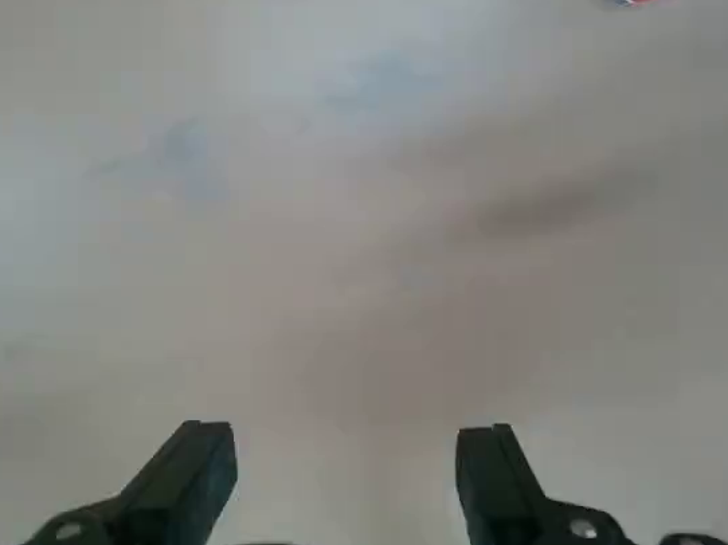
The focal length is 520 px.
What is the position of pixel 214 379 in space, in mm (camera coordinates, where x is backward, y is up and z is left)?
(-609, -124, 173)

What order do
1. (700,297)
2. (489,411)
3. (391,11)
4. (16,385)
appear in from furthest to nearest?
1. (16,385)
2. (489,411)
3. (700,297)
4. (391,11)

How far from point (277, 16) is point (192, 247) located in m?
0.242

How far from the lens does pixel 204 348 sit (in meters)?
0.594

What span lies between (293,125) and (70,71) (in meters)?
0.220

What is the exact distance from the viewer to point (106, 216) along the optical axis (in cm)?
54.9

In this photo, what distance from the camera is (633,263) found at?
477 mm

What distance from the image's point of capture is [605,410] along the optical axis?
54.2cm

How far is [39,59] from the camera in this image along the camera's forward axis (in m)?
0.497

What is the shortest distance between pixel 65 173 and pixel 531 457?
58.5 centimetres

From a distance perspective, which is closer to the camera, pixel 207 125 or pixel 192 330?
pixel 207 125

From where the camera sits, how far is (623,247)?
47.3 cm

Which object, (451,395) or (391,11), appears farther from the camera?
(451,395)

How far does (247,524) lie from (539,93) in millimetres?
630

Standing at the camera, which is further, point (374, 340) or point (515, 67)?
point (374, 340)

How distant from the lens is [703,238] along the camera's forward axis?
45.7 cm

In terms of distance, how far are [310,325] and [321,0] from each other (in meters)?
0.313

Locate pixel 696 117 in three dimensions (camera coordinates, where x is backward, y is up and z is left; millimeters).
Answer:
(-421, 130, -279)

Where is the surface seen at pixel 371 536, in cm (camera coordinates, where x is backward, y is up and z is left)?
(-66.6, -34.0, -1.0)

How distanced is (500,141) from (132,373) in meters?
0.492

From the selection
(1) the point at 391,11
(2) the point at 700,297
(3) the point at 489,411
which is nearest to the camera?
(1) the point at 391,11

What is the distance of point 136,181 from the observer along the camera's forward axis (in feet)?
1.735

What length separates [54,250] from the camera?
1.892 ft
